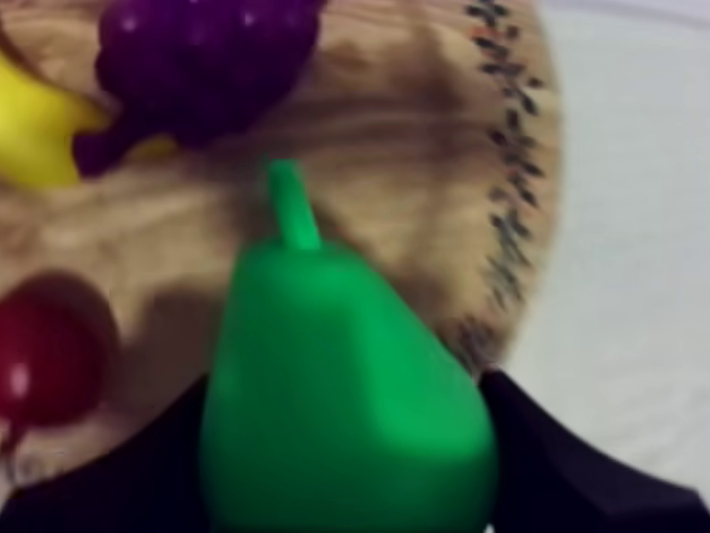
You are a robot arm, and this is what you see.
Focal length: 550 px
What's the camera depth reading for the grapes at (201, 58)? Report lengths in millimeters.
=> 133
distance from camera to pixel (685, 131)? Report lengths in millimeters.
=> 235
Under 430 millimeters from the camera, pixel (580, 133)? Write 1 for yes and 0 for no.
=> 1
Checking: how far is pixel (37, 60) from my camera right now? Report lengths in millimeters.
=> 159
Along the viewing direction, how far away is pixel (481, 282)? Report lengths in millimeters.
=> 199
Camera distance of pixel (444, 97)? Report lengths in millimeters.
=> 194
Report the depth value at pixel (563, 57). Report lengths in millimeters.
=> 211
